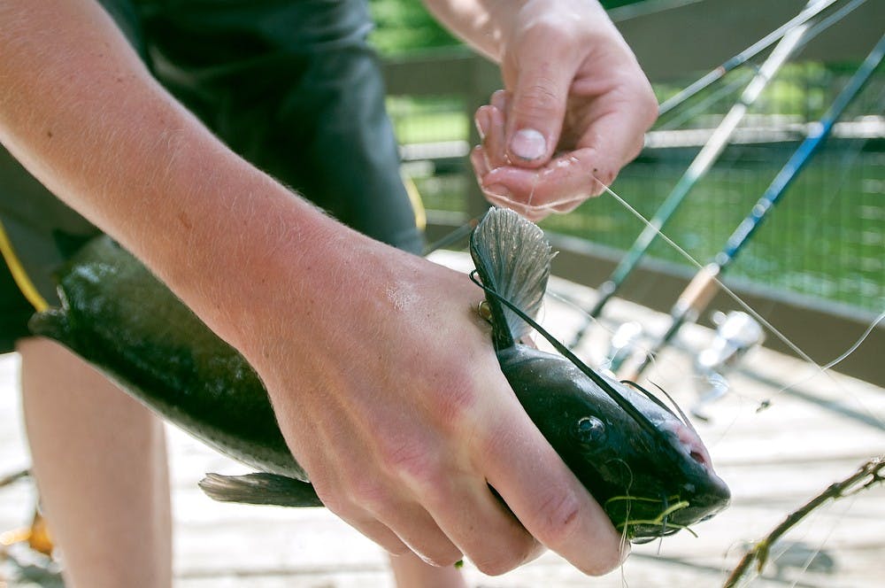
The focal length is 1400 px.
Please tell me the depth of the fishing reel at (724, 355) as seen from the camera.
Around 118.6 centimeters.
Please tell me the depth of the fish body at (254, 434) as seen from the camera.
Around 75.7 centimeters.
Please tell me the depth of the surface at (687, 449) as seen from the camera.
Around 62.9 centimeters.
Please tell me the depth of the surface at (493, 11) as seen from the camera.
Around 85.2 centimeters.
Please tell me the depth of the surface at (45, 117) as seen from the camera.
Around 64.3 centimeters.
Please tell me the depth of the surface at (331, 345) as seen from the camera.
Around 60.8 centimeters.
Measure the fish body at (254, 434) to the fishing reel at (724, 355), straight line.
Estimated: 54.8 centimeters.
